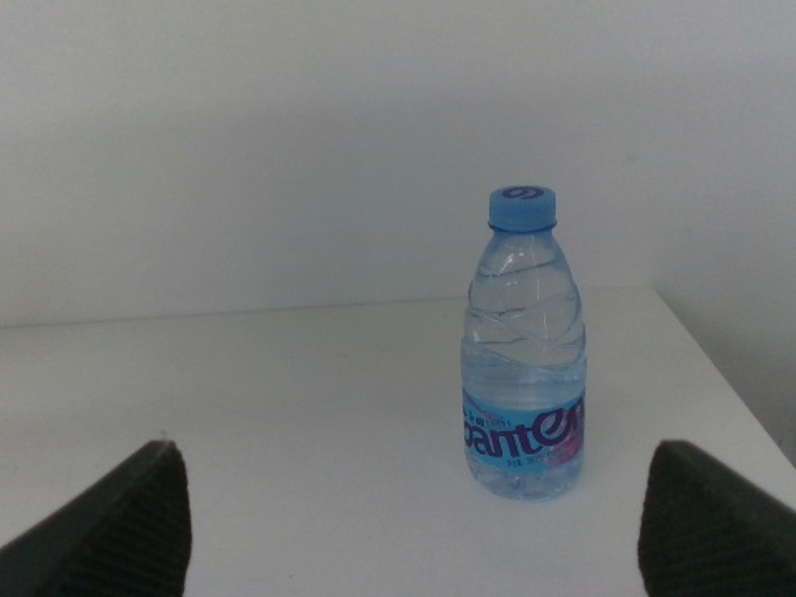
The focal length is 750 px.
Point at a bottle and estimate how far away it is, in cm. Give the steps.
Position in the image: (526, 332)
Endpoints: (524, 186), (524, 498)
Size in the image = 498 − 186 = 312 px
Physical size ≈ 16.7 cm
Depth = focal length × physical size ÷ size in the image = 750 × 16.7 ÷ 312 = 40.1 cm
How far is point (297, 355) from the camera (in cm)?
58.3
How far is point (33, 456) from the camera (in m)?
0.47
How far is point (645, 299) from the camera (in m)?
0.64
